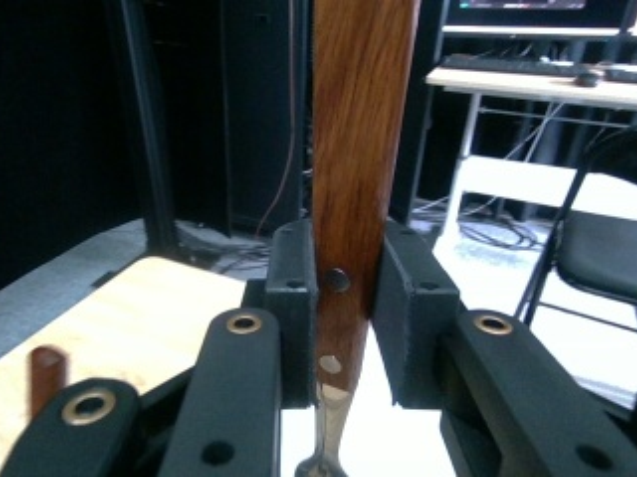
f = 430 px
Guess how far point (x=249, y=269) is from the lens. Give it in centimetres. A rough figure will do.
168cm.
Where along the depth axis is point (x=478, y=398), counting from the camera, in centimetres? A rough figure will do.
6cm.
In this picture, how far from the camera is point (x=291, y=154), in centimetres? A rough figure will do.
153cm.
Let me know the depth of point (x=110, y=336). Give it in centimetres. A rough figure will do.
48cm.
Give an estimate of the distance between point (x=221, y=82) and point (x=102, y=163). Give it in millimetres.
487mm.
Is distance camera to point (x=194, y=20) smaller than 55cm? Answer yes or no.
No.
